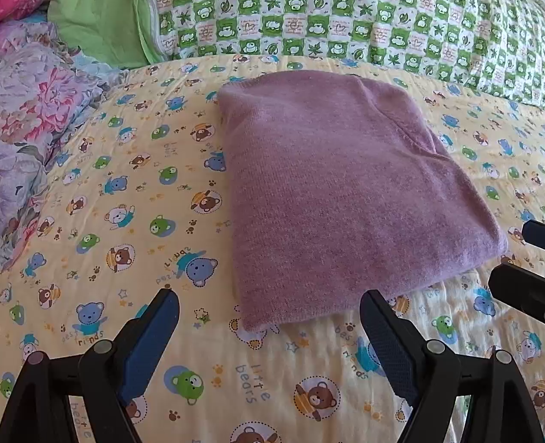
what depth is point 224,20 at

36.9cm

Which is farther away in this picture, point 84,42 or point 203,237?

point 84,42

Is point 394,265 farther from the camera than point 355,4, or is it the other way around?

point 355,4

How much distance separates the camera from point 460,256?

16.8cm

Find the distance between point 406,209 and the camera.

18.0cm

